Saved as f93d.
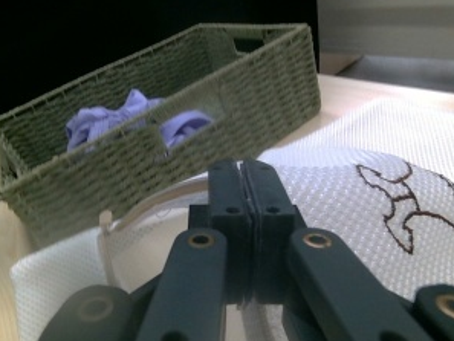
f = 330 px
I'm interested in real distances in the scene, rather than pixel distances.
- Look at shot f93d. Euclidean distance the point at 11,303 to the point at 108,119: 21.8 cm
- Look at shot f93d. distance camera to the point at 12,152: 44.7 cm
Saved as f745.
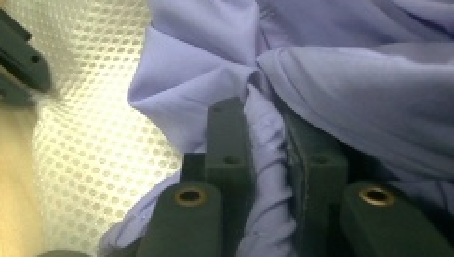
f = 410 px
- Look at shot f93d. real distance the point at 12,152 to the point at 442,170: 51.4 cm
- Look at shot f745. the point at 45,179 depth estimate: 13.0 cm
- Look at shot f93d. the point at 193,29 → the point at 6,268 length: 46.5 cm
